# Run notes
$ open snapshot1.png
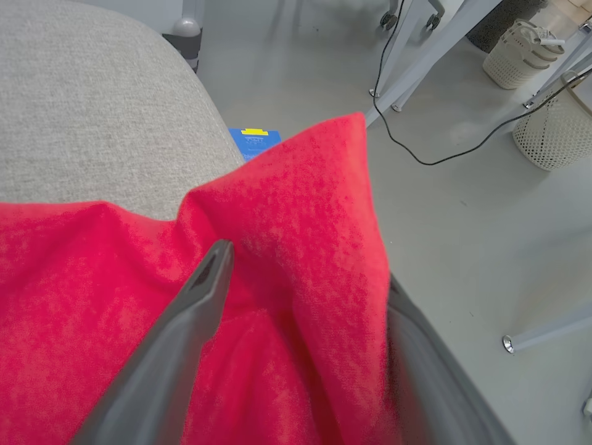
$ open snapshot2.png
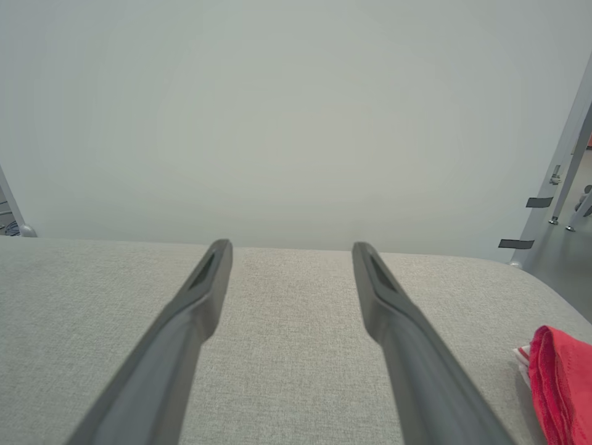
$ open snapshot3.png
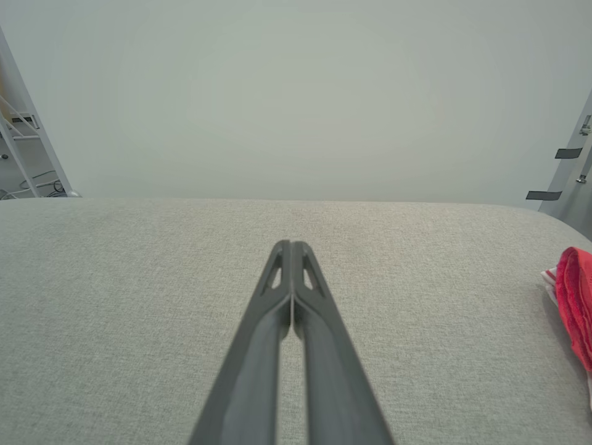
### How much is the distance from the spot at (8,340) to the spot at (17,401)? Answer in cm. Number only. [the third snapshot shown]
7.3

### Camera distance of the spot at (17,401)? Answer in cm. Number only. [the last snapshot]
21.9

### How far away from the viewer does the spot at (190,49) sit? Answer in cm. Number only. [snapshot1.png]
50.0

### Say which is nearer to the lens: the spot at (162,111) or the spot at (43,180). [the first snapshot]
spot at (43,180)

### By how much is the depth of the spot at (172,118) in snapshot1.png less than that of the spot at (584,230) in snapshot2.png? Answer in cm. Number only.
117.5

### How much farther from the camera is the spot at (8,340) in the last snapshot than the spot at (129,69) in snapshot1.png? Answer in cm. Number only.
3.7

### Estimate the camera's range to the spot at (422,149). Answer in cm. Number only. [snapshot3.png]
63.1

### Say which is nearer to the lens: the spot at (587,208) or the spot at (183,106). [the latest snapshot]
spot at (183,106)

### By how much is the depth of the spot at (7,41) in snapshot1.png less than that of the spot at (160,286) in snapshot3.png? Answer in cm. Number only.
13.2

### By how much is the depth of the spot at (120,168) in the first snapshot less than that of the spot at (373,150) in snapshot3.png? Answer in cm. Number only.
46.8

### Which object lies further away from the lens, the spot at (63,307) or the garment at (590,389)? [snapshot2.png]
spot at (63,307)

